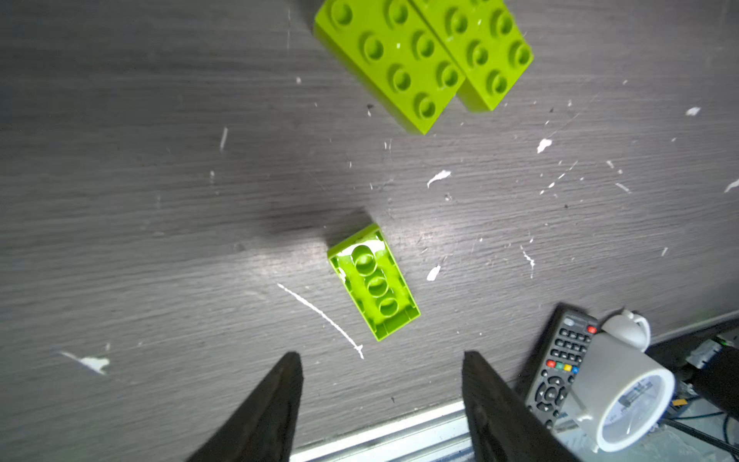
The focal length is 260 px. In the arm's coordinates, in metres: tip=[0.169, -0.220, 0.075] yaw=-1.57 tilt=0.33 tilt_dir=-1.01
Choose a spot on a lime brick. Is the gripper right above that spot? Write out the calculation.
Lime brick: at (363, 262)
Where the gripper would land: (348, 289)
Offset right in the image ≈ 0.009 m
Offset up in the image ≈ 0.014 m
Image right, in the arm's axes = (cos(yaw), sin(yaw)) = (cos(-1.57), sin(-1.57)) = (0.001, -1.000)
Image up, in the arm's axes = (-sin(yaw), cos(yaw)) = (1.000, 0.001)
Move = offset right · image right + offset up · image up = 0.009 · (0.001, -1.000) + 0.014 · (1.000, 0.001) = (0.014, -0.009) m
New position = tip + move = (0.169, -0.220) + (0.014, -0.009) = (0.183, -0.229) m
Distance to move = √(0.014² + (-0.009)²) = 0.017 m
Lined up (within 0.02 m)? 0.017 < 0.02, so yes
